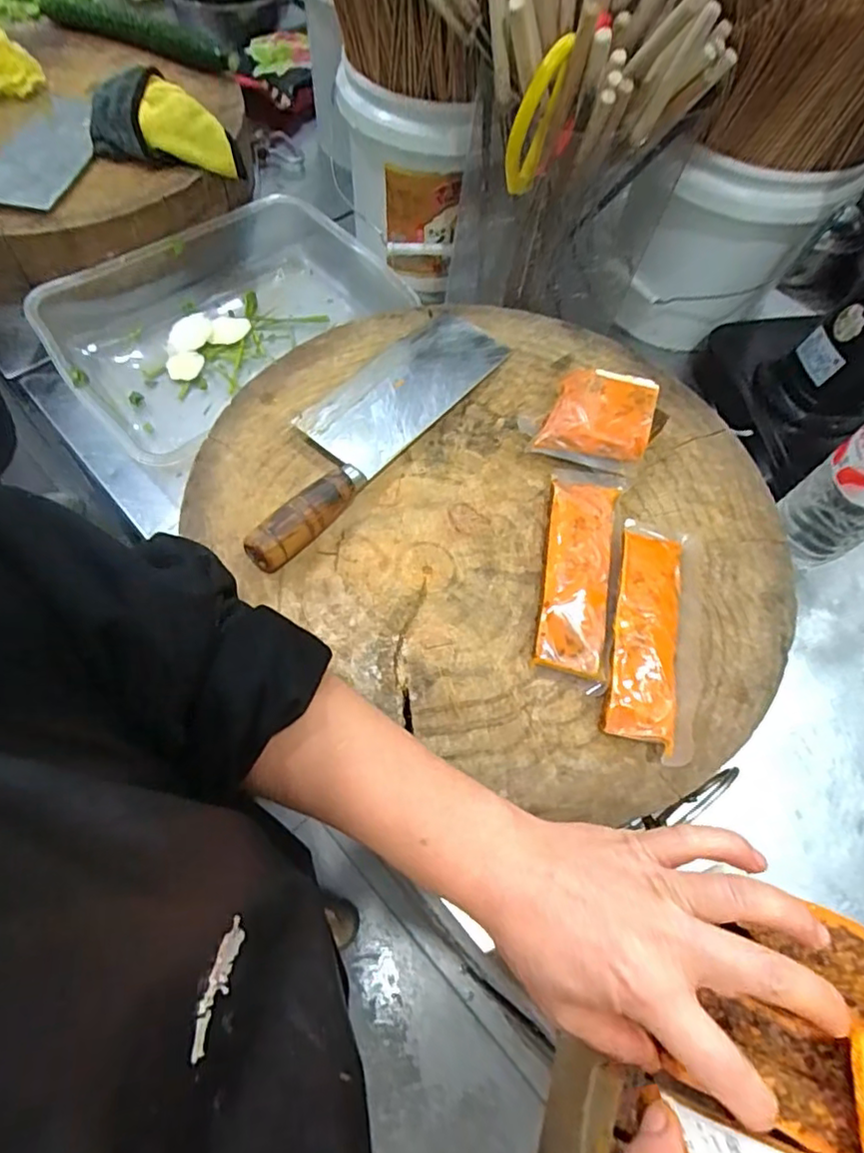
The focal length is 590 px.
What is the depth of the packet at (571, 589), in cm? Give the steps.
Edges: (584, 474), (565, 673)
True span ~ 14.5 cm
Span in pixels = sqrt((584 - 565)**2 + (673 - 474)**2) = 200 px
Distance = focal length * true span / span in pixels = 590 * 14.5 / 200 = 42.8 cm
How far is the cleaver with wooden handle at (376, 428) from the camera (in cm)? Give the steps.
Edges: (244, 549), (478, 327)
True span ~ 26.4 cm
Span in pixels = sqrt((478 - 244)**2 + (549 - 327)**2) = 323 px
Distance = focal length * true span / span in pixels = 590 * 26.4 / 323 = 48.2 cm
